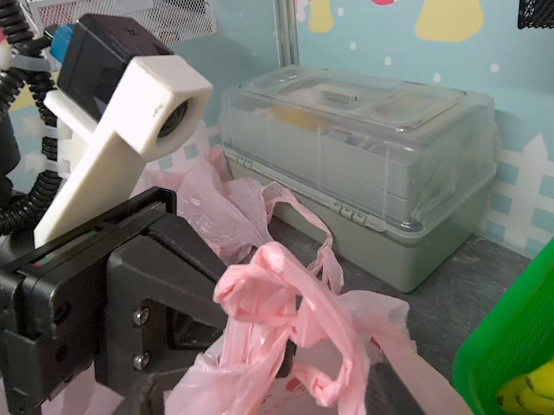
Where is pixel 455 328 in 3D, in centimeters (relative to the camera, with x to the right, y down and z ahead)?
(21.9, 13.7, 49.9)

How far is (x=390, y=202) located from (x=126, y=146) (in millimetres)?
386

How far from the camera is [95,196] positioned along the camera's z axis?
159mm

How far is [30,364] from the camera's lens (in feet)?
0.47

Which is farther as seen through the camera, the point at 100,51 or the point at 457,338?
the point at 457,338

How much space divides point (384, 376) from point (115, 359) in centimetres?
12.4

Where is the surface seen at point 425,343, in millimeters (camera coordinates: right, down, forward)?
(178, 152, 487)

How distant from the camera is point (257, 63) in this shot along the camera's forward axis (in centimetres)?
83.8

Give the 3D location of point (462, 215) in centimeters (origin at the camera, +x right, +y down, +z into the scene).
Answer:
(25.9, 0.8, 55.9)

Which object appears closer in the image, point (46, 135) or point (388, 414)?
point (388, 414)

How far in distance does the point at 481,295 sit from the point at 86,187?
532 millimetres

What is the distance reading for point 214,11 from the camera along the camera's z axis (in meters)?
0.57

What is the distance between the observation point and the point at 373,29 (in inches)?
27.11

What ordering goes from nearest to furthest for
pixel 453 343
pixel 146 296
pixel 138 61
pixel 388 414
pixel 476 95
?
pixel 388 414
pixel 138 61
pixel 146 296
pixel 453 343
pixel 476 95

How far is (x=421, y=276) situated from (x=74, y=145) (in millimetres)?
482

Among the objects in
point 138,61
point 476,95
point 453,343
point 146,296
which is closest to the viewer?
point 138,61

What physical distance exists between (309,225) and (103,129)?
1.652ft

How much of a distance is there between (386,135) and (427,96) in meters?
0.12

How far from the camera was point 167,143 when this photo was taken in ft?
0.49

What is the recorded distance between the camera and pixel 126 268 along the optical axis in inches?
5.95

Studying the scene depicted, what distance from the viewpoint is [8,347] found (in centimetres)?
14.4

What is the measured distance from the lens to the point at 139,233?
0.557ft

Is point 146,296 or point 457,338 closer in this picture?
point 146,296
